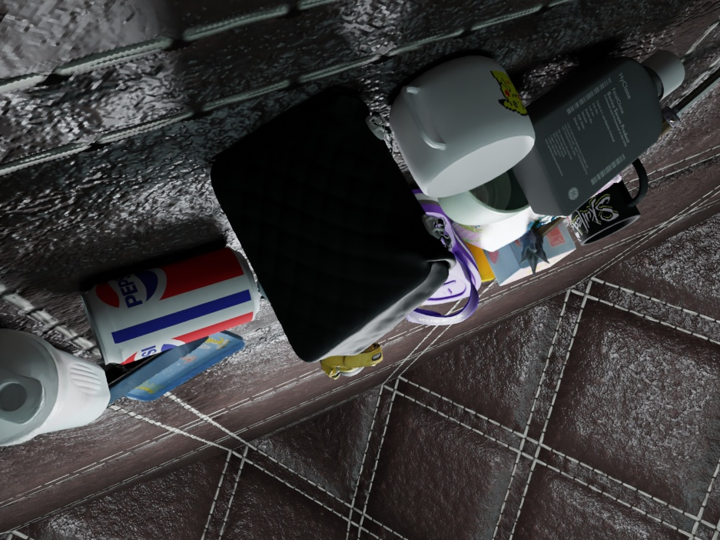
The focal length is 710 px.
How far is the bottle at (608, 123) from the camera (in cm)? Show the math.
Edges: (520, 186), (676, 56)
Real size ≈ 16.9 cm
Size in the image = √((676 - 520)² + (186 - 56)²) = 203 px
Depth = focal length × real size / size in the image = 710 × 16.9 / 203 = 59.1 cm
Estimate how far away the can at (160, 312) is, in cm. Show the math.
Edges: (92, 329), (253, 275)
Real size ≈ 14.7 cm
Size in the image = √((253 - 92)² + (329 - 275)²) = 170 px
Depth = focal length × real size / size in the image = 710 × 14.7 / 170 = 61.4 cm
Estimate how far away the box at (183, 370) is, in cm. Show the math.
Edges: (110, 404), (232, 332)
Real size ≈ 18.1 cm
Size in the image = √((232 - 110)² + (404 - 332)²) = 142 px
Depth = focal length × real size / size in the image = 710 × 18.1 / 142 = 90.5 cm
